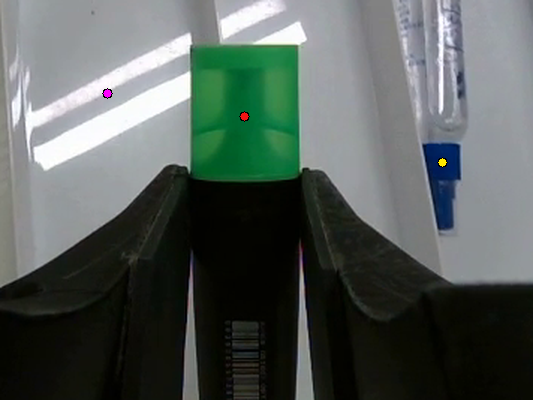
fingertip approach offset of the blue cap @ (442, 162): 6.2 centimetres
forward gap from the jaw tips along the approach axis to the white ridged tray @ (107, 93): 8.0 centimetres
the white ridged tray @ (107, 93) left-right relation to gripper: Left
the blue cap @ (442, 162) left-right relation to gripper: Right
